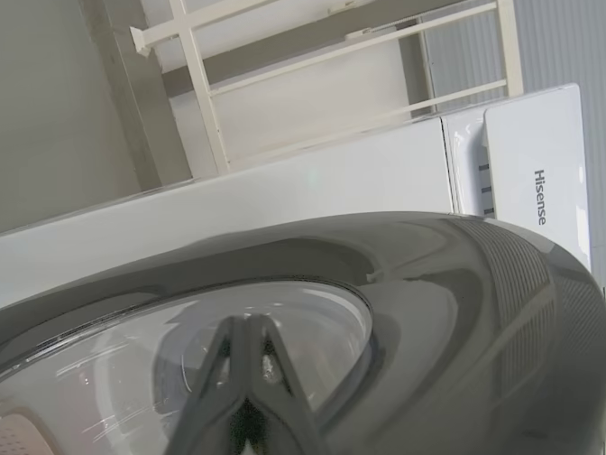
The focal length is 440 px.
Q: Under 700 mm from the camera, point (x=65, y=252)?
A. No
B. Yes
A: B. Yes
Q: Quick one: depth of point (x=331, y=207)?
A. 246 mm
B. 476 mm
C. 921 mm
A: B. 476 mm
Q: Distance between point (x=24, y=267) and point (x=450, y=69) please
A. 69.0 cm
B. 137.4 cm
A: B. 137.4 cm
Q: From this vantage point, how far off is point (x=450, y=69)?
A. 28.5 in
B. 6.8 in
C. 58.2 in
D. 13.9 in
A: C. 58.2 in
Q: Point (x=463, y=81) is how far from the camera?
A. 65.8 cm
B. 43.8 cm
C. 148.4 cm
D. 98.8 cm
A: C. 148.4 cm
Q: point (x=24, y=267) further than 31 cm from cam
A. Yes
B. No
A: A. Yes
